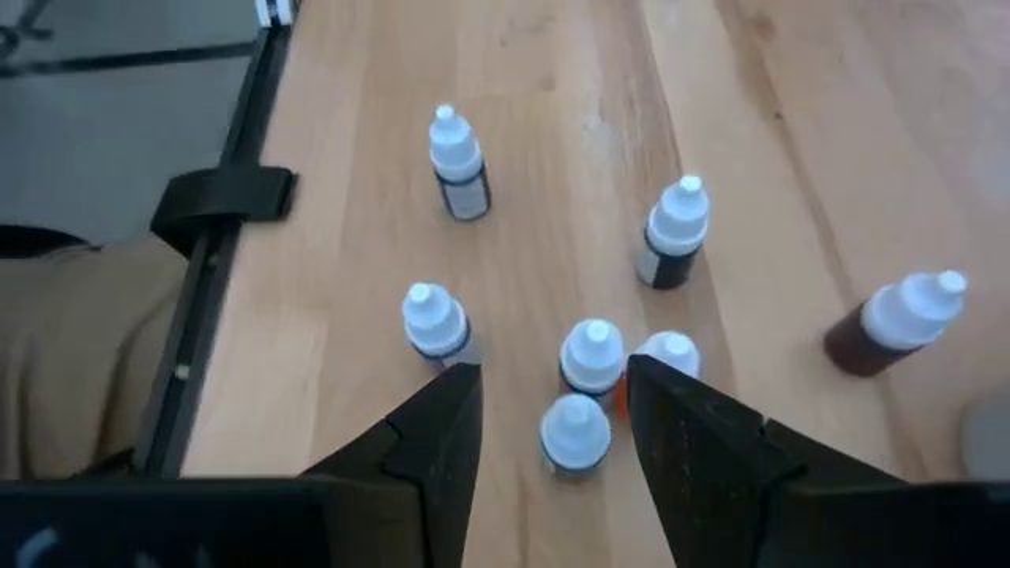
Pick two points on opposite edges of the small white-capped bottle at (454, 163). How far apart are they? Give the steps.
Actual size ≈ 1.8 cm
Edges: (434, 170), (482, 154)
Size in pixels = √((482 − 434)² + (170 − 154)²) = 51 px
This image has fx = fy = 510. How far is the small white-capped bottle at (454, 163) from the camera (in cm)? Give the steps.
Depth = focal length × actual size / size in pixels = 510 × 1.8 / 51 = 18.0 cm
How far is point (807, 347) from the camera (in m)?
0.17
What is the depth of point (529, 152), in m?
0.22
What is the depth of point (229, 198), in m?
0.21
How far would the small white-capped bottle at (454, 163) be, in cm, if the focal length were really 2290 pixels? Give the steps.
Depth = focal length × actual size / size in pixels = 2290 × 1.8 / 51 = 80.8 cm
